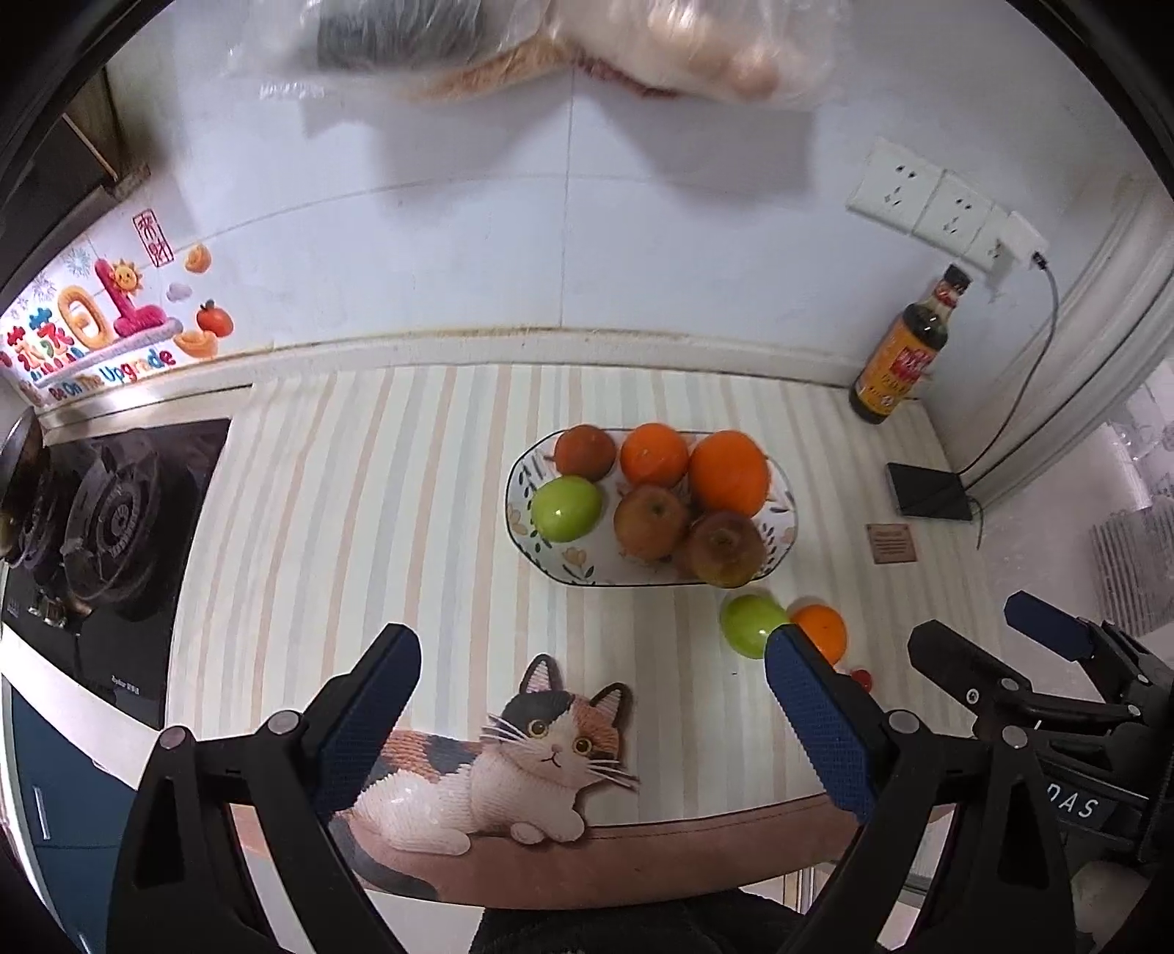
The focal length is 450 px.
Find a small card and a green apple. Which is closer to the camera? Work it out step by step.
Small card: pixel (890, 541), depth: about 43.1 cm
Green apple: pixel (569, 505), depth: about 36.0 cm
Comparison: 36.0 < 43.1
Closer to the camera: green apple
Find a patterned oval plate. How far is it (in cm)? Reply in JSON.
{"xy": [588, 561], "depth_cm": 38.9}
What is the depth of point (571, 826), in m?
0.292
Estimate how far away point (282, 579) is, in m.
0.363
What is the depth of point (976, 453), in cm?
45.8
